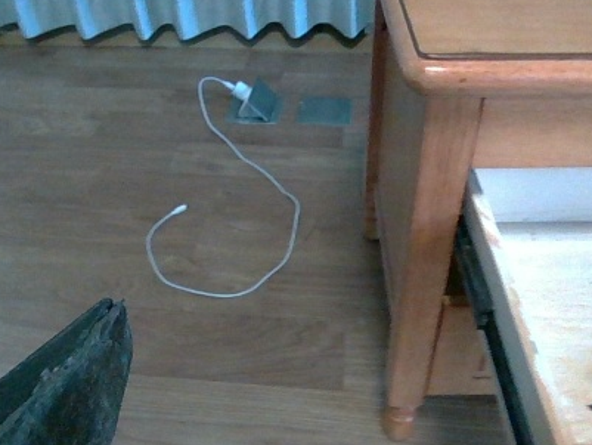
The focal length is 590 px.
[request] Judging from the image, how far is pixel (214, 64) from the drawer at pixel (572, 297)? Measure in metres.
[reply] 1.279
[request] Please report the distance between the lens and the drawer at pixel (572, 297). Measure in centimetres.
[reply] 48.1
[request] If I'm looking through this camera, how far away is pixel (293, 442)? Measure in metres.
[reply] 0.738
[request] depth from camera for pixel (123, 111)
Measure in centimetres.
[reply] 139.6
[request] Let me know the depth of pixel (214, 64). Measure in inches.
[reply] 62.1
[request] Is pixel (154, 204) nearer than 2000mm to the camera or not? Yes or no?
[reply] yes
